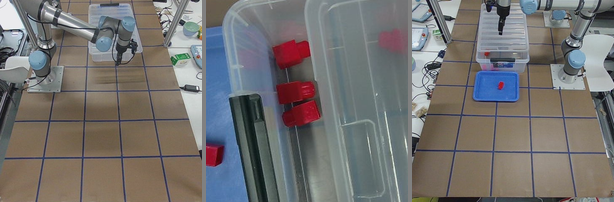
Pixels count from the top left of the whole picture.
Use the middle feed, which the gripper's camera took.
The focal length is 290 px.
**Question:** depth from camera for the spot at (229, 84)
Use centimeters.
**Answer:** 49.1

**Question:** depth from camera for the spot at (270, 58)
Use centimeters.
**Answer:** 45.8

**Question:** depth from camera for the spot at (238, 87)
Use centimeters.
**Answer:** 32.1

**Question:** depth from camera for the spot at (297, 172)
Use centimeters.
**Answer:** 48.1

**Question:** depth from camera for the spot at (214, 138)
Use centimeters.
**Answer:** 49.2

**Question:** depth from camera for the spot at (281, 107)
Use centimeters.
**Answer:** 45.8

